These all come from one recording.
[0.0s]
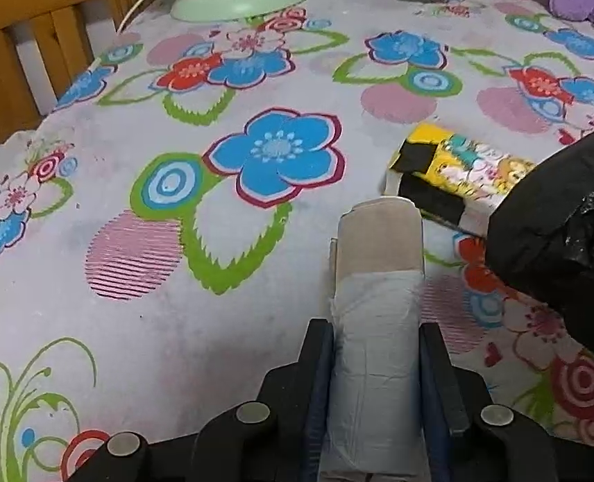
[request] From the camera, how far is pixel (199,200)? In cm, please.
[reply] Estimated at 22.9 cm.
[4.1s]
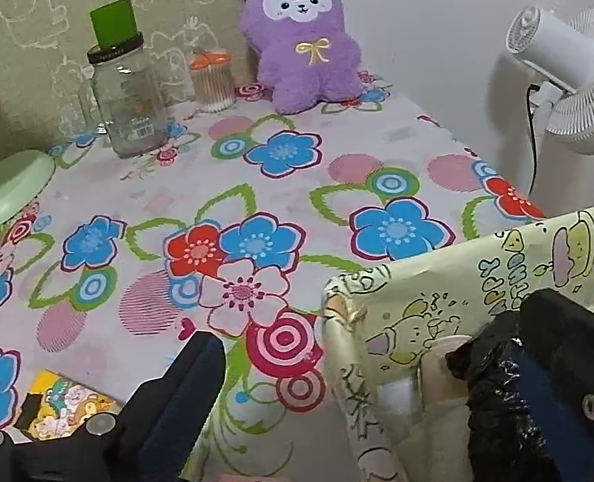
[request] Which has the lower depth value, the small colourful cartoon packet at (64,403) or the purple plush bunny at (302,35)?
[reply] It's the small colourful cartoon packet.
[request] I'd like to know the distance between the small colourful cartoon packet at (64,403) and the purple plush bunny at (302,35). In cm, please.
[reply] About 45.7 cm.
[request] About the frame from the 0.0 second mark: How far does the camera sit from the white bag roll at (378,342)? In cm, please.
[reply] Approximately 10.8 cm.
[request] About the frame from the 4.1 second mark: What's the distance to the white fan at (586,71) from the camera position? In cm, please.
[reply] 53.0 cm from the camera.
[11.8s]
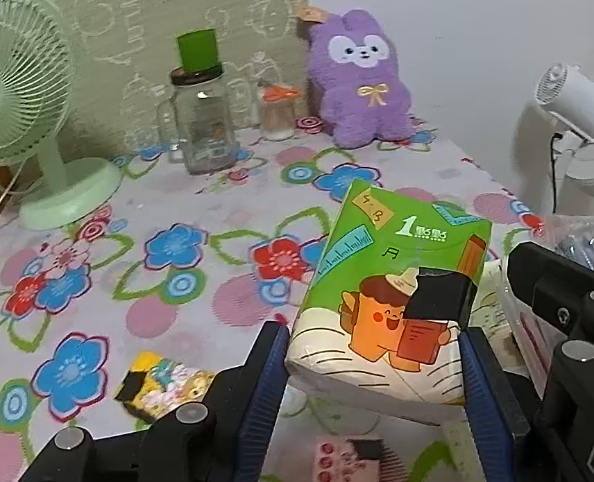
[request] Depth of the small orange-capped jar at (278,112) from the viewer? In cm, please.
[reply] It's roughly 60.4 cm from the lens.
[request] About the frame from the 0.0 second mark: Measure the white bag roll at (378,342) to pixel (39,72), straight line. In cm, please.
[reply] Roughly 78.4 cm in a straight line.
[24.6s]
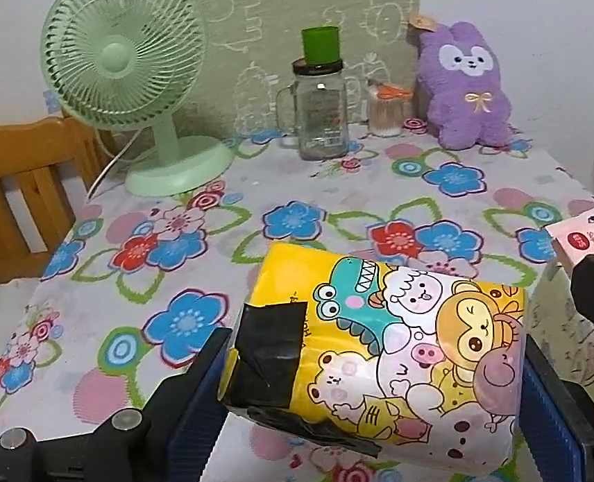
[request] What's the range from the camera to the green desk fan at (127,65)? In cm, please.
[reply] Roughly 43.2 cm.
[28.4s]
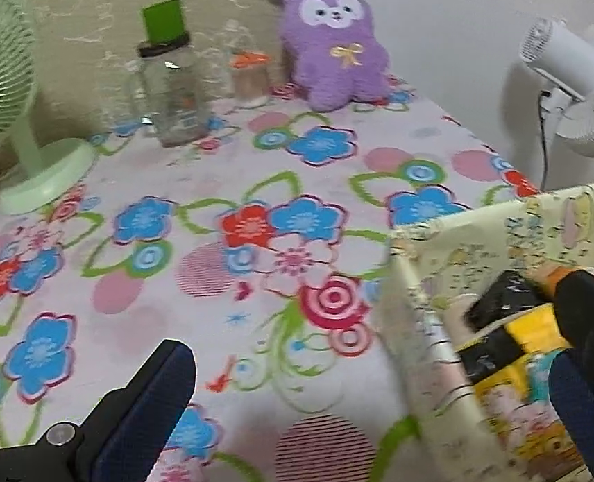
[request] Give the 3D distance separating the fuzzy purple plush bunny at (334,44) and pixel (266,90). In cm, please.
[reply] Around 12.7 cm.
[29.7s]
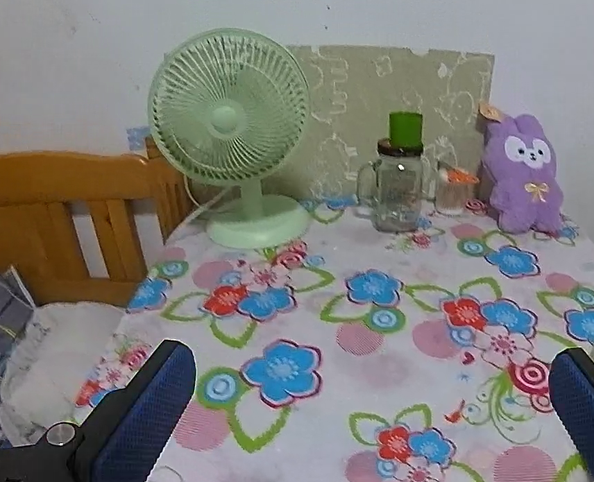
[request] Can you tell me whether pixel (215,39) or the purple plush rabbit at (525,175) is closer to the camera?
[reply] Going with pixel (215,39).
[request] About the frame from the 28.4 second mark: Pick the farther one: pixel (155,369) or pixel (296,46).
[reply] Pixel (296,46), it's more distant.
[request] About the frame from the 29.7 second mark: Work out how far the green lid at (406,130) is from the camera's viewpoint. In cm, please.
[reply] Around 60.0 cm.
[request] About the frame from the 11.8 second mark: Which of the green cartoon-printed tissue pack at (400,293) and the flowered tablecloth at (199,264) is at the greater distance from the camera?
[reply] The flowered tablecloth, I'd say.
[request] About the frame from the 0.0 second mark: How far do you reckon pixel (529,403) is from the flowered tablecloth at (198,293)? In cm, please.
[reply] They're about 14.6 cm apart.
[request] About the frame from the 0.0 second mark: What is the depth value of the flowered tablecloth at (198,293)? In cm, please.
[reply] I'd estimate 18.8 cm.
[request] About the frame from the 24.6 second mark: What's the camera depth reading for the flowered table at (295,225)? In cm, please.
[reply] The depth is 48.1 cm.
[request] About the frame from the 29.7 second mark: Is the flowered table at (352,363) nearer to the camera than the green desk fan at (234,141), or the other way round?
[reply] The flowered table, I think.
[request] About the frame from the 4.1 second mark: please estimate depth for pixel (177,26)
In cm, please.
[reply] I'd say 54.0 cm.
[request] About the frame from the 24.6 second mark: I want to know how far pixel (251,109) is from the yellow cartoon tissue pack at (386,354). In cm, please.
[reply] Estimated: 66.2 cm.
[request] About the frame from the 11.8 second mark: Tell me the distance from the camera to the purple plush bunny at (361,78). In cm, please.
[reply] Approximately 55.7 cm.
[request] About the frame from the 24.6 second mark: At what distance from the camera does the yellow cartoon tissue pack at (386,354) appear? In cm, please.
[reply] 9.8 cm from the camera.
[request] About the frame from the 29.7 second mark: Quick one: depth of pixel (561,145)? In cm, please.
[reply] Roughly 70.6 cm.
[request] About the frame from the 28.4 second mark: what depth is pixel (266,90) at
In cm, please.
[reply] Depth: 60.1 cm.
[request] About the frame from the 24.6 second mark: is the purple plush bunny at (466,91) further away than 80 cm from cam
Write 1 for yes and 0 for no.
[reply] 0
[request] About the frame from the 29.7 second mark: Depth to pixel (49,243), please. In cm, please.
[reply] I'd estimate 85.7 cm.
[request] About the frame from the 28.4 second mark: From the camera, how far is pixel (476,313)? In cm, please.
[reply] About 21.6 cm.
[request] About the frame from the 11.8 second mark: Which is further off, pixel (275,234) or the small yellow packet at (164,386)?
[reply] Pixel (275,234) is further.
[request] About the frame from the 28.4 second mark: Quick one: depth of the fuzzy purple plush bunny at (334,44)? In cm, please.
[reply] It's about 52.5 cm away.
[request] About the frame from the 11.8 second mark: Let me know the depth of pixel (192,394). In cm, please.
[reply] 27.5 cm.
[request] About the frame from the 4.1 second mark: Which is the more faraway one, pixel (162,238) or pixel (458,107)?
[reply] Pixel (458,107) is deeper.
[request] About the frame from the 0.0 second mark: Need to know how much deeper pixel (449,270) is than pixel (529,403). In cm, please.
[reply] It's 4.5 cm deeper.
